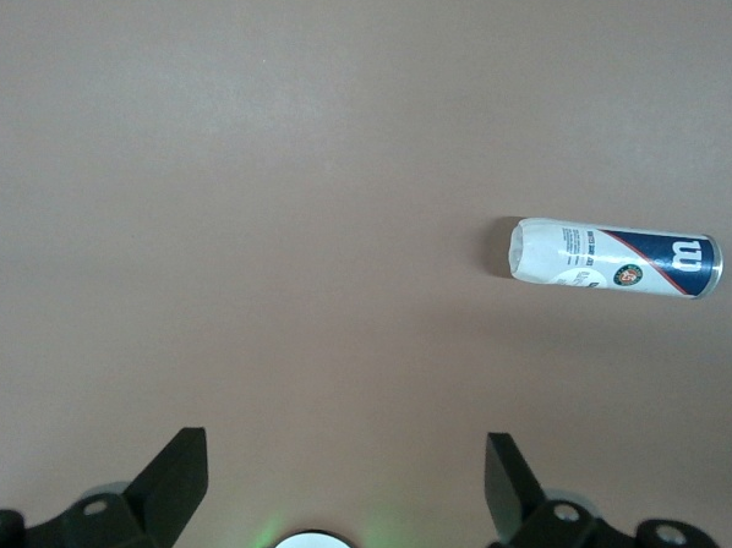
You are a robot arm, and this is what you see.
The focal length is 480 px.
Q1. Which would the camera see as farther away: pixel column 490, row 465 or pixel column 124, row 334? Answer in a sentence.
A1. Pixel column 124, row 334 is farther.

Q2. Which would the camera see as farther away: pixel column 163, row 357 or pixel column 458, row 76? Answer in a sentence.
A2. Pixel column 163, row 357 is farther.

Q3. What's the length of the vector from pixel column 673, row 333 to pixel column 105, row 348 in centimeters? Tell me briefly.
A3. approx 74.9 centimeters

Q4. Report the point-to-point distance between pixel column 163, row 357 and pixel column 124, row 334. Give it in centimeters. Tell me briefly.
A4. Roughly 6.0 centimeters.

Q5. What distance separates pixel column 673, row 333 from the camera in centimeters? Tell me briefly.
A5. Looks like 59.3 centimeters.

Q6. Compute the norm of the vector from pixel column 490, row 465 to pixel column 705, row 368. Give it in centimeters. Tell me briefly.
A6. Straight line: 61.2 centimeters.

